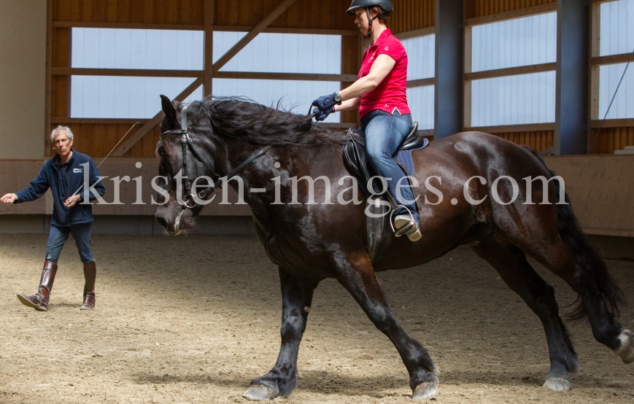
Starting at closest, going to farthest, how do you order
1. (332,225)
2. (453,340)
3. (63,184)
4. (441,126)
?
(332,225), (453,340), (63,184), (441,126)

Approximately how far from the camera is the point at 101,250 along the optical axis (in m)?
25.4

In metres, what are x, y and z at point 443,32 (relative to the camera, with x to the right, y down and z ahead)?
(2.78, -3.74, 31.43)

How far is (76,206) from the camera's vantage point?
560 inches

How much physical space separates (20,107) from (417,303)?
1883 cm

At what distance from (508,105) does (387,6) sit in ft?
73.9

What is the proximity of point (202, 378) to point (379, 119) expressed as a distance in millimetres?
2207

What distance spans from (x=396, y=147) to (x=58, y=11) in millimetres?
27364

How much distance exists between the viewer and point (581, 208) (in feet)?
73.5

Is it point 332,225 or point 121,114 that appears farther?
point 121,114

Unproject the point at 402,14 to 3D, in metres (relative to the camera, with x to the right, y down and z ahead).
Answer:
(2.11, -4.62, 35.20)

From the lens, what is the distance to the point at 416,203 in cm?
842

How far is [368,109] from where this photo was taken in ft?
28.0

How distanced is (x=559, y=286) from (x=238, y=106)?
10.7 m

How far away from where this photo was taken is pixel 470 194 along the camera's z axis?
889 cm

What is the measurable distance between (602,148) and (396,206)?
19.4 metres

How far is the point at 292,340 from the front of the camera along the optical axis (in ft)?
28.3

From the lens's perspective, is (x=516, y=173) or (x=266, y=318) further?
(x=266, y=318)

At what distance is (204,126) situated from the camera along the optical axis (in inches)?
317

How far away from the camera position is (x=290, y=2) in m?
35.9

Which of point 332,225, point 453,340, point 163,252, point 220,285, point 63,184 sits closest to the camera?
point 332,225

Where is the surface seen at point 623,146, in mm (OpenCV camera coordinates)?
(5608, -1008, 26075)
